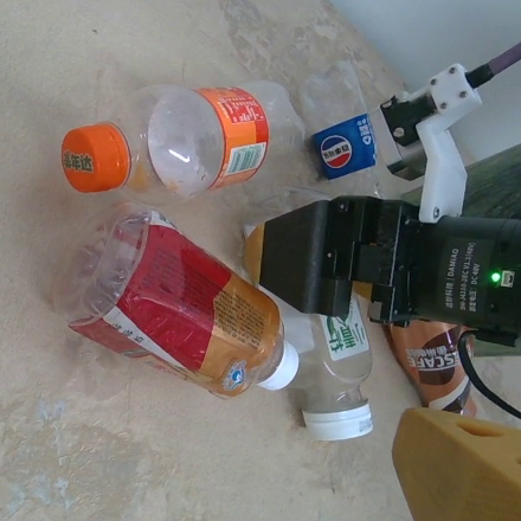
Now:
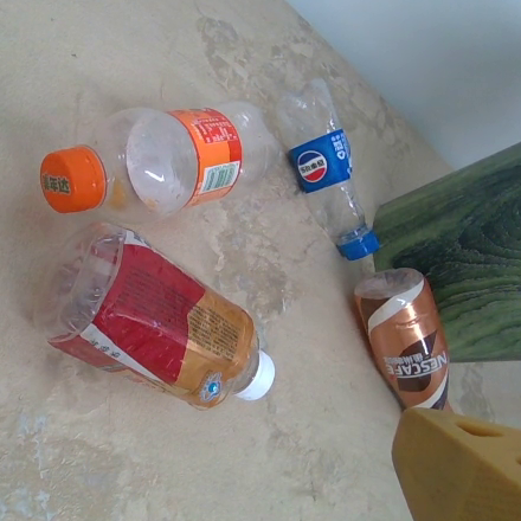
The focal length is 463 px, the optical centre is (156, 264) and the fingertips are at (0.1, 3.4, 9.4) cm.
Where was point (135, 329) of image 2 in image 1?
[160, 313]
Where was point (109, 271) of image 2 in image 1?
[133, 253]
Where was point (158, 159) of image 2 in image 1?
[183, 138]
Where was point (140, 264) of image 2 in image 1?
[166, 246]
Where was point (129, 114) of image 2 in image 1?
[154, 90]
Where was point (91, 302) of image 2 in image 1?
[116, 284]
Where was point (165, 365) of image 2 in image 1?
[189, 351]
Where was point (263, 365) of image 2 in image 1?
[287, 354]
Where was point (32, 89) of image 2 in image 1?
[52, 65]
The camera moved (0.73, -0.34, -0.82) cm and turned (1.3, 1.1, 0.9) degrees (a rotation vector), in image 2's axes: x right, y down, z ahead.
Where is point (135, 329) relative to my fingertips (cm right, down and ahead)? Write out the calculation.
Match in image 1: (160, 313)
Lens distortion: small
With the camera's turn undone = (160, 313) rotated by (-1.3, -1.1, -0.9) degrees = (152, 324)
Shift in x = 152 − 135 = 17 px
Pixels from centre = 152 − 156 = -4 px
Depth = (focal length × move right − pixels from centre × move ahead) ÷ shift = (463 × 0.73 − (-4) × (-0.82)) ÷ 17 = (337.99 − 3.28) ÷ 17 = 334.71 ÷ 17 = 19.7 cm
Right of the camera = (x − centre x) × depth ÷ focal length = (135 − 156) × 19.7 ÷ 463 = -0.9 cm
Down from the camera = (y − centre y) × depth ÷ focal length = (329 − 264) × 19.7 ÷ 463 = 2.8 cm
Offset = (right, down, depth) − fingertips = (-0.9, 2.8, 19.7) − (0.1, 3.4, 9.4) = (-1.0, -0.6, 10.3) cm
Would the fingertips close on that exact spot? no
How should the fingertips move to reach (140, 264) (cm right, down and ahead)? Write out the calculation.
Match in image 1: (166, 246)
Lens distortion: small
With the camera's turn undone = (166, 246) rotated by (-1.3, -1.1, -0.9) degrees = (157, 256)
Shift in x = 157 − 140 = 17 px
Pixels from centre = 157 − 156 = 1 px
Depth = (focal length × move right − pixels from centre × move ahead) ÷ shift = (463 × 0.73 − 1 × (-0.82)) ÷ 17 = (337.99 − (-0.82)) ÷ 17 = 338.81 ÷ 17 = 19.9 cm
Right of the camera = (x − centre x) × depth ÷ focal length = (140 − 156) × 19.9 ÷ 463 = -0.7 cm
Down from the camera = (y − centre y) × depth ÷ focal length = (264 − 264) × 19.9 ÷ 463 = 0.0 cm
Offset = (right, down, depth) − fingertips = (-0.7, 0.0, 19.9) − (0.1, 3.4, 9.4) = (-0.8, -3.4, 10.5) cm
Would the fingertips close on that exact spot? no
